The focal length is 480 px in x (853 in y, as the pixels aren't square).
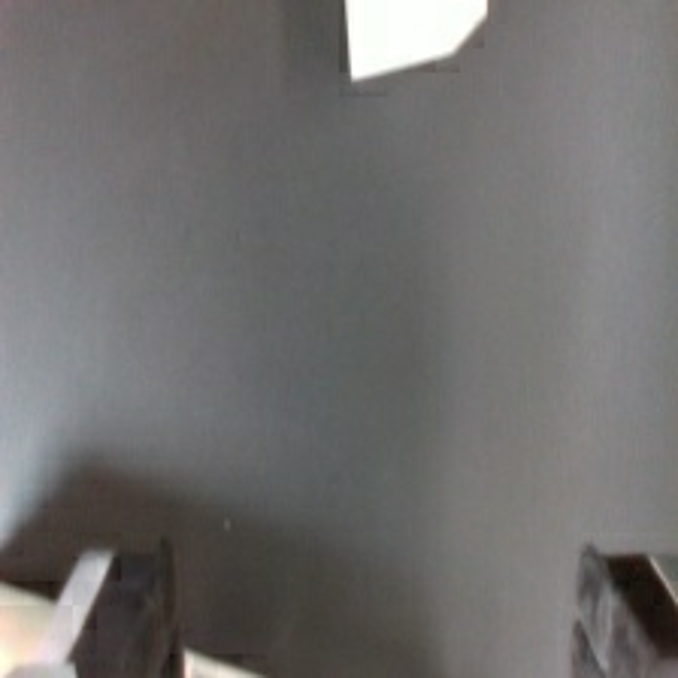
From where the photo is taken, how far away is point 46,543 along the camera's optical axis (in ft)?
0.495

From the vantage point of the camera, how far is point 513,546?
154 millimetres

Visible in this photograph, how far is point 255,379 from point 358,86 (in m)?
0.059

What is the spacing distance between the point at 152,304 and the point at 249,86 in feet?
0.154

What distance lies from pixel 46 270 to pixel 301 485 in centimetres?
8.4

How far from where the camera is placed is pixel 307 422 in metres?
0.149

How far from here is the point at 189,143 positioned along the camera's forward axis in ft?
0.462

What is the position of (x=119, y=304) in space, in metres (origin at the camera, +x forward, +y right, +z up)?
(0.145, -0.068, 0.005)

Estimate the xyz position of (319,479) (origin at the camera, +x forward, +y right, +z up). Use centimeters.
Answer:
(15.1, -0.8, -2.6)

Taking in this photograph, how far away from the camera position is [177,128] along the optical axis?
14.0 centimetres

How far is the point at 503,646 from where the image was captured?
0.515 ft

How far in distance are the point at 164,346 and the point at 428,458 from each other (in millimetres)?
84

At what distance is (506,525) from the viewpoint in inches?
6.03

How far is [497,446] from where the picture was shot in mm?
151

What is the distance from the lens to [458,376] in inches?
5.85

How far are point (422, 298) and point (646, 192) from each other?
0.070 metres

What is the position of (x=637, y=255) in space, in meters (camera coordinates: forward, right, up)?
(0.146, 0.089, 0.013)
